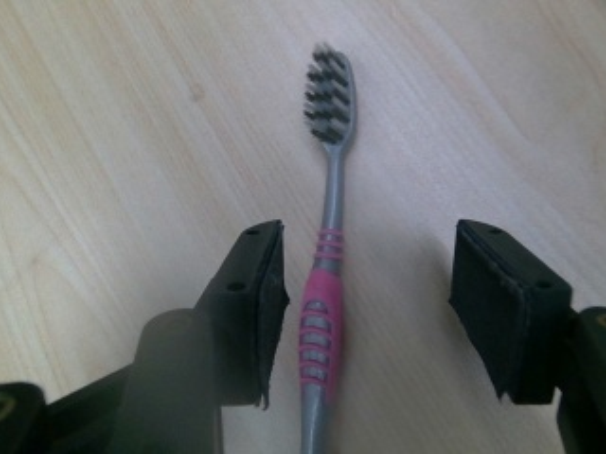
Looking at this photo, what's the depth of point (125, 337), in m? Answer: 0.143 metres
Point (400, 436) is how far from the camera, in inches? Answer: 4.8 inches
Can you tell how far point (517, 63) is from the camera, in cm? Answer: 12.6 centimetres
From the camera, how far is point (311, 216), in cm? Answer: 13.5 centimetres
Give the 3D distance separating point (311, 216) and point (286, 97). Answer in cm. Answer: 4.2 centimetres
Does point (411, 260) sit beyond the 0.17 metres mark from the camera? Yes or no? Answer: no
